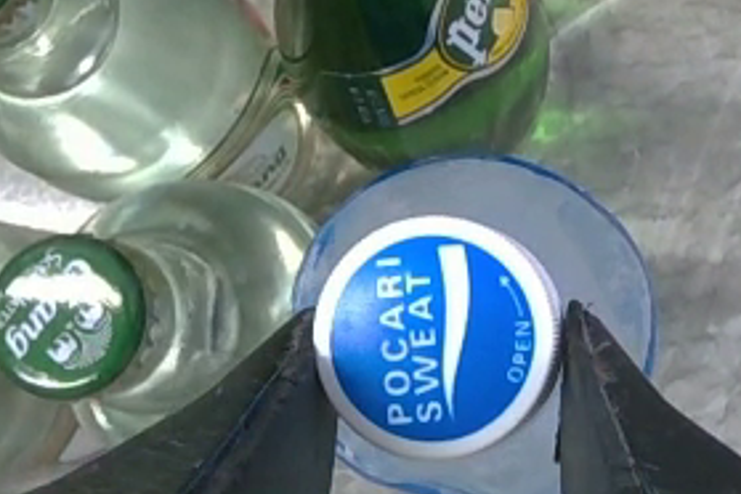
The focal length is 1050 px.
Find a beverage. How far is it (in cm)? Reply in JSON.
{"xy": [412, 27], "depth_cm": 20.6}
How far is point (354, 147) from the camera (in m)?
0.26
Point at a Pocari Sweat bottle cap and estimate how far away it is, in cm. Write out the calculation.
Pixel: (436, 312)
Edge pixels: (314, 337), (556, 337)
Size in the image = 556 - 314 = 242 px
Physical size ≈ 3.0 cm
Distance = focal length · physical size / size in the image = 1050 · 3.0 / 242 = 13.0 cm
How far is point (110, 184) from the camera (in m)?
0.23
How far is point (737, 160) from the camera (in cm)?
33.0
